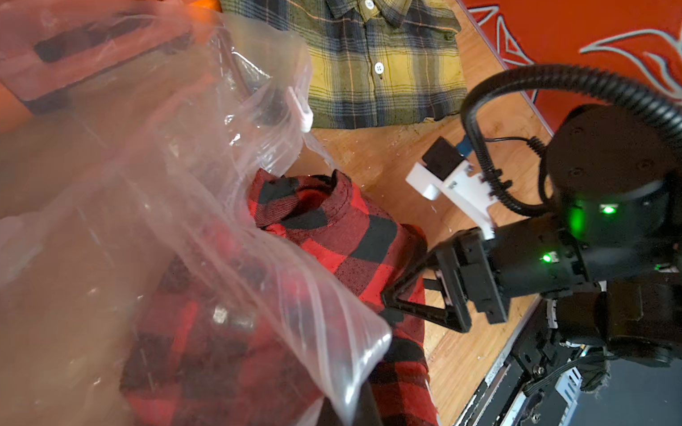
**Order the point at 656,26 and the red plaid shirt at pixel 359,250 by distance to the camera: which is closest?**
the red plaid shirt at pixel 359,250

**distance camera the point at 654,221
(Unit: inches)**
6.0 in

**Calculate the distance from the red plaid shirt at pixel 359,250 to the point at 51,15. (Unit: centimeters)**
30.0 cm

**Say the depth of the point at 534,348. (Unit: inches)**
15.0 in

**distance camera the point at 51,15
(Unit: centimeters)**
24.3 cm

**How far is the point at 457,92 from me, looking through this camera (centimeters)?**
42.5 cm

